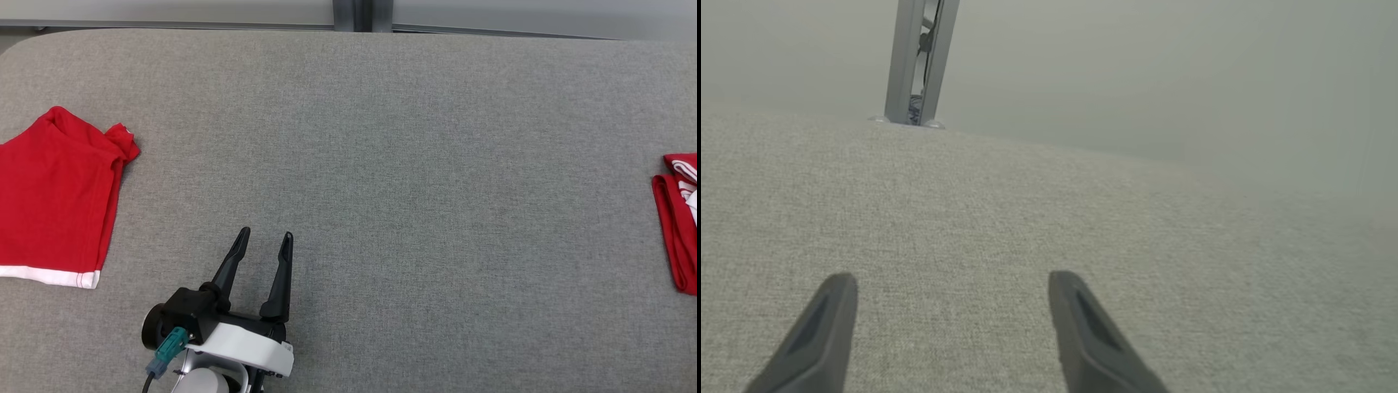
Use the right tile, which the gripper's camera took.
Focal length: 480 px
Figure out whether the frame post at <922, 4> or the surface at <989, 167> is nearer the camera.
surface at <989, 167>
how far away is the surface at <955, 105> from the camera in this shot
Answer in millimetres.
669
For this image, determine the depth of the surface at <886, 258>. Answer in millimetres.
203
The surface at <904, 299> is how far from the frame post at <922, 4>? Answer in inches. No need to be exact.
19
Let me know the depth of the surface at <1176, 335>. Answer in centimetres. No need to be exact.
22
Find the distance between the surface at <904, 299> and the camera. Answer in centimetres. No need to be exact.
19
